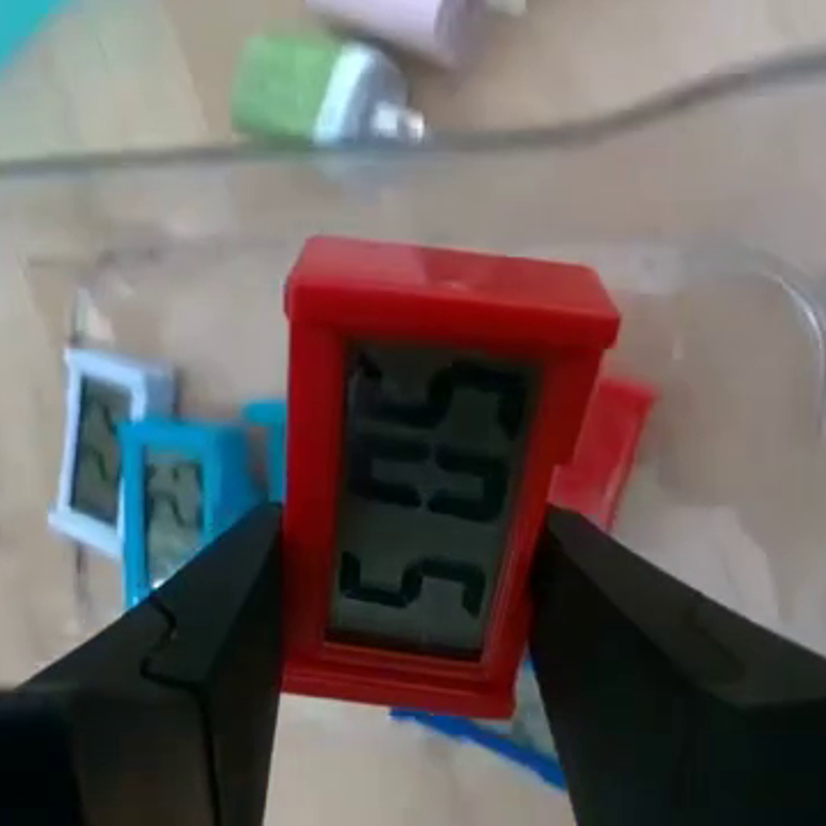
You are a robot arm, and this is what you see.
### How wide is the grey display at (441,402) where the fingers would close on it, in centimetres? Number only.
2.0

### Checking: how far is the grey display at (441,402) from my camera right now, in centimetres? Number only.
7.9

